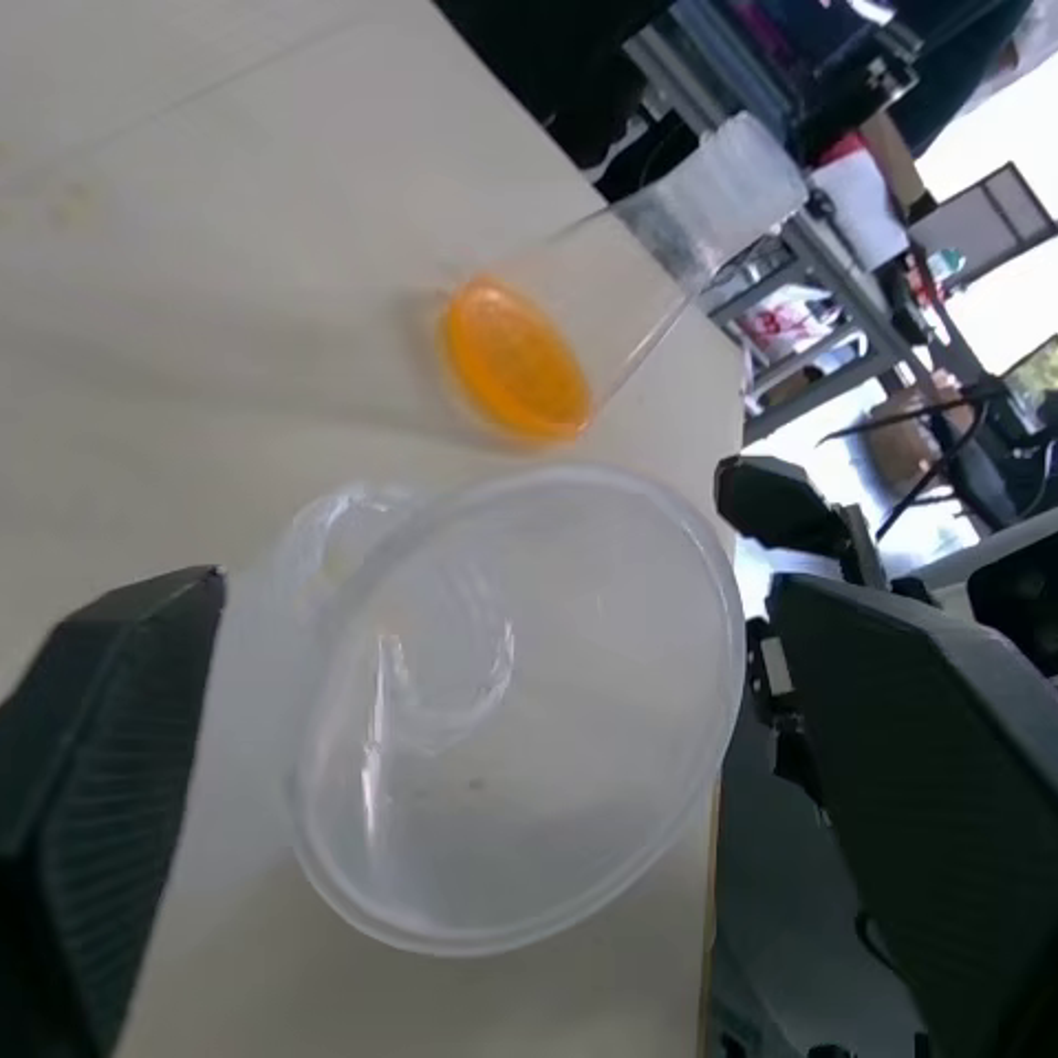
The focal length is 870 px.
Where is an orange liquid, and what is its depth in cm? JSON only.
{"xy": [514, 364], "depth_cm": 36.9}
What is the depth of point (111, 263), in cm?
27.0
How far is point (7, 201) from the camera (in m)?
0.256
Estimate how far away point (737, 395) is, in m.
0.530
